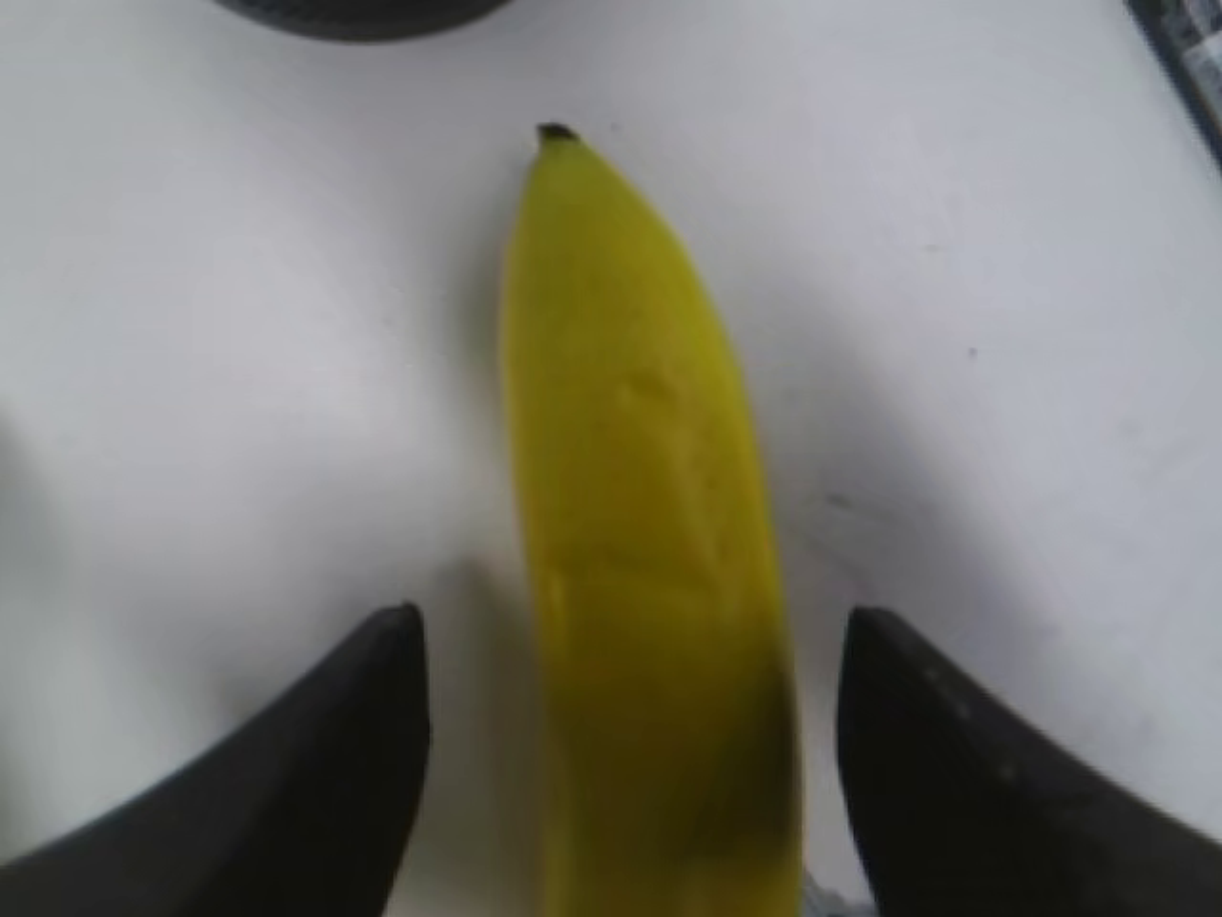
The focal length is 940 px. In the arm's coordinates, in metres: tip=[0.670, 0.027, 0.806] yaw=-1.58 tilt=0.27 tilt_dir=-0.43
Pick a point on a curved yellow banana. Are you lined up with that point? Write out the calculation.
Curved yellow banana: at (650, 554)
Going straight down, the gripper lands at: (633, 700)
Offset right in the image ~ 0.000 m
Offset up in the image ~ 0.021 m
Image right, in the arm's axes = (cos(yaw), sin(yaw)) = (cos(-1.58), sin(-1.58)) = (-0.009, -1.000)
Image up, in the arm's axes = (-sin(yaw), cos(yaw)) = (1.000, -0.009)
Move = offset right * image right + offset up * image up = 0.000 * (-0.009, -1.000) + 0.021 * (1.000, -0.009) = (0.021, 0.000) m
New position = tip + move = (0.670, 0.027) + (0.021, 0.000) = (0.691, 0.027) m
Length of the move = sqrt(0.021**2 + 0.000**2) = 0.021 m
Lined up (within 0.02 m)? 0.021 >= 0.02, so no
